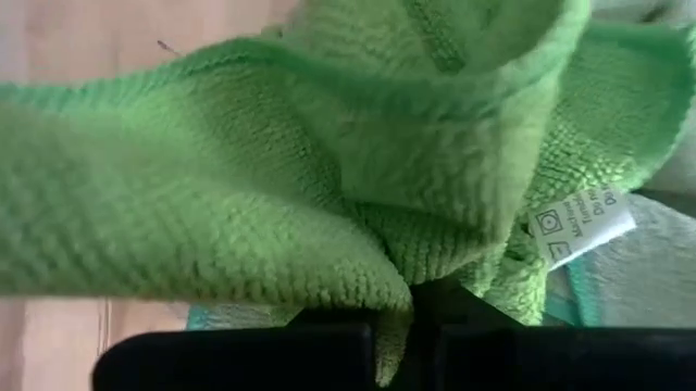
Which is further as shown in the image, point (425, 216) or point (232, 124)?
point (232, 124)

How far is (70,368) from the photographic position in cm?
18.4

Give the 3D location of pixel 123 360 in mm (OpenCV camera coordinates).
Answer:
(-23, 17, 35)

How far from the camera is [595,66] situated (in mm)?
125

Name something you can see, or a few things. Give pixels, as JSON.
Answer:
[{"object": "green towel", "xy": [325, 206]}]

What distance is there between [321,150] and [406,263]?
4.5 centimetres

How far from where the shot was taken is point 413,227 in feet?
0.31

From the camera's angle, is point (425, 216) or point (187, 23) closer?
point (425, 216)

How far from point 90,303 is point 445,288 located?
0.647ft

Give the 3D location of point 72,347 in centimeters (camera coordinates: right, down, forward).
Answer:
(-14.9, 8.0, 18.4)

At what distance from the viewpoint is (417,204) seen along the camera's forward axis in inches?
3.68

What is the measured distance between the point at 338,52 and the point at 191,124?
5.4cm

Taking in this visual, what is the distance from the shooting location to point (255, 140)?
115 mm

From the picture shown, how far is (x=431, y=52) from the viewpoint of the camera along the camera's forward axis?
108mm

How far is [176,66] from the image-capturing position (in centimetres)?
12.4

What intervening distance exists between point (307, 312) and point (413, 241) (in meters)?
0.04

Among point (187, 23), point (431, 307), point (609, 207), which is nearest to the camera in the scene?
point (431, 307)

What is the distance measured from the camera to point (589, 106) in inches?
4.80
